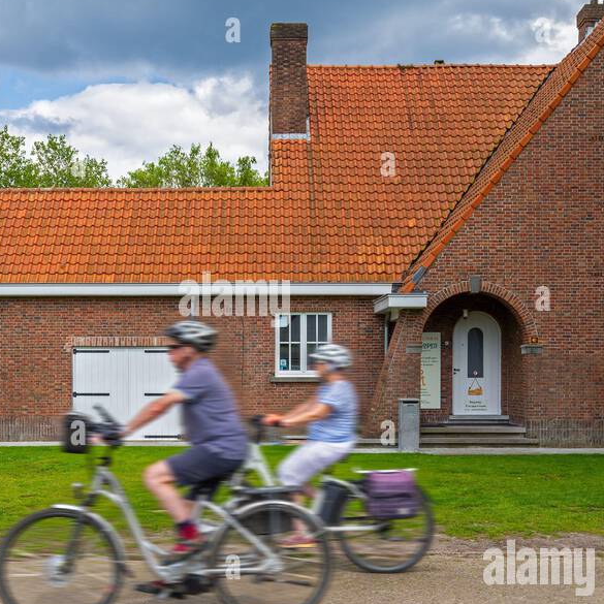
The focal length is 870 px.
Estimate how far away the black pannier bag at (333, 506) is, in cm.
707.8
